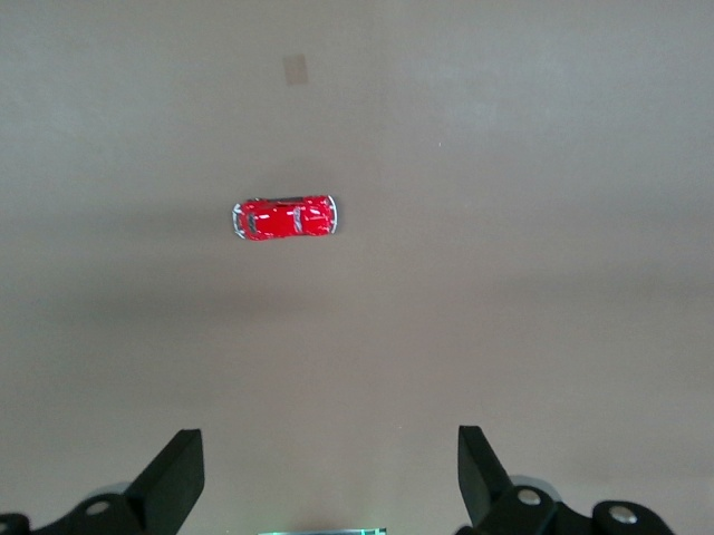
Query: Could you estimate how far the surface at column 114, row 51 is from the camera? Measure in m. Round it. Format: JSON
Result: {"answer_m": 0.45}
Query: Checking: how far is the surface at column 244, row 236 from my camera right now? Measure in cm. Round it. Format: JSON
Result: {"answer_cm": 51}
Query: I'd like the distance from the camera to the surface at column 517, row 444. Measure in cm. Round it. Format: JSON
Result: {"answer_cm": 63}
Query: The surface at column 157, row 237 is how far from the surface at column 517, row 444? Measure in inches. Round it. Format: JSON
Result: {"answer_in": 22}
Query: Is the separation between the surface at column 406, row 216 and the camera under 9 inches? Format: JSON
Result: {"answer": false}
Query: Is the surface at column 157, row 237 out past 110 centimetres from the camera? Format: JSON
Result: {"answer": false}
